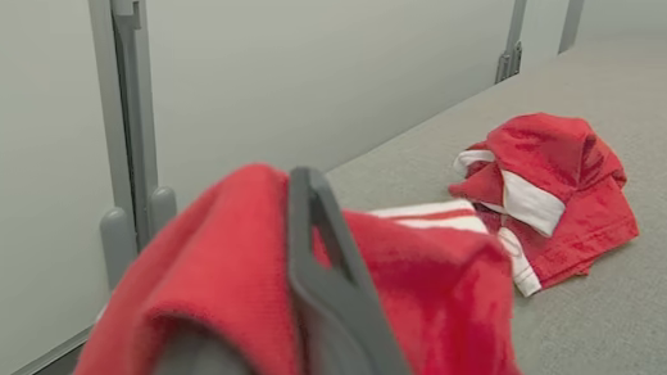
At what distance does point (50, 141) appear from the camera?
2.255ft

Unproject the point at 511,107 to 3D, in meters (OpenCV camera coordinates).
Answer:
(0.237, -0.107, 0.842)

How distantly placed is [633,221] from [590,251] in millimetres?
61

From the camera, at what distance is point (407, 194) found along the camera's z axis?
0.614 metres

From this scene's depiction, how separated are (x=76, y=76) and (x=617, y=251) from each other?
57.4 cm

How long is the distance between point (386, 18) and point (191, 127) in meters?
0.442

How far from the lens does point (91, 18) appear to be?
670mm

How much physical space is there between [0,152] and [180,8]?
27.2 cm

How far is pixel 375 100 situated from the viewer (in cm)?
117.5

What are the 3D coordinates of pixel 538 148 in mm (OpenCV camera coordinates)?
(162, -31, 503)

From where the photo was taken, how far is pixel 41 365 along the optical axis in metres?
0.795

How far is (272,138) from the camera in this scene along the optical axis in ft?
3.253

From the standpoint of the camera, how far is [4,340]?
2.413ft

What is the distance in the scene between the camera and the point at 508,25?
1490 millimetres

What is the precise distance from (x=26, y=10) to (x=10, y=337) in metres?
0.391

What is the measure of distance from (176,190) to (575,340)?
57.6cm

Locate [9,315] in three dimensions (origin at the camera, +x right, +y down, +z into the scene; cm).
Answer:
(-38.5, 15.3, 72.8)

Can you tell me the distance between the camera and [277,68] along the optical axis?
3.060 ft
